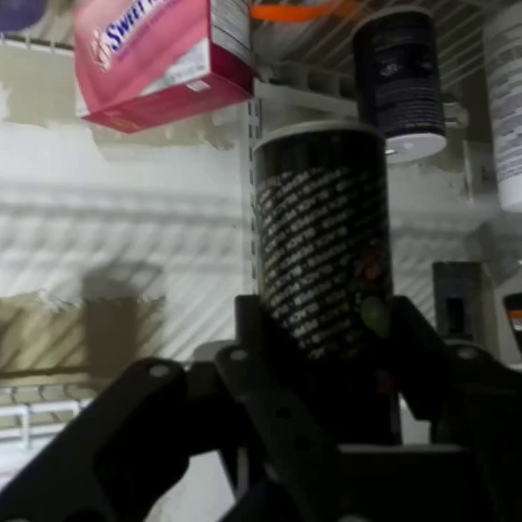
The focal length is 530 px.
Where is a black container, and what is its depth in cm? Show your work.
Position in the image: (396, 35)
Endpoints: (357, 89), (439, 80)
Apparent size = sqrt((439 - 357)^2 + (89 - 80)^2) = 82 px
True size ≈ 8.1 cm
Distance from the camera = focal length * true size / apparent size = 530 * 8.1 / 82 = 52.4 cm
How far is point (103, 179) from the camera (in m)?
0.624
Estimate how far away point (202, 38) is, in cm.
39.8
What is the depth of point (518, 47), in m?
0.527
